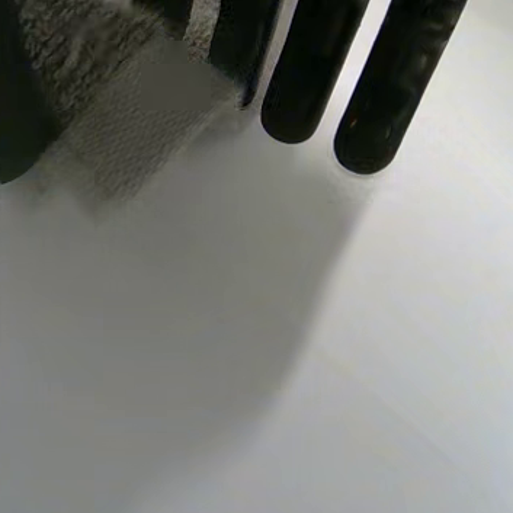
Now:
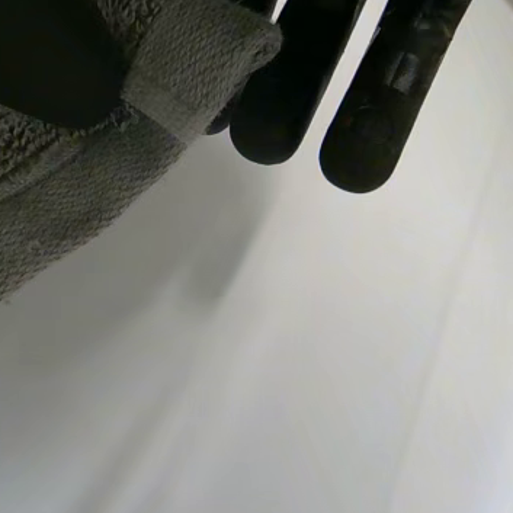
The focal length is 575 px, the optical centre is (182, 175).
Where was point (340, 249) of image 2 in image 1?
out of view
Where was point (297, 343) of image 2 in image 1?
out of view
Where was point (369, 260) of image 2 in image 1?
out of view
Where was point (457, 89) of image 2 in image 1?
out of view
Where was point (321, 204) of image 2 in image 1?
out of view
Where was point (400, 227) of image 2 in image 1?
out of view
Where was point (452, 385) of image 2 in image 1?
out of view
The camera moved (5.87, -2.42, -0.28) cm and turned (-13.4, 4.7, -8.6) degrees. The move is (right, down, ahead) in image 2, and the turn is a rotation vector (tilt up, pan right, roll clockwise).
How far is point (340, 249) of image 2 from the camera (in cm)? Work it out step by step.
Match in image 1: out of view, so can't triangulate
Estimated depth ≈ 23.4 cm
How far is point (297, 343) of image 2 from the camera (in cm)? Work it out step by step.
Match in image 1: out of view, so can't triangulate
Estimated depth ≈ 20.3 cm
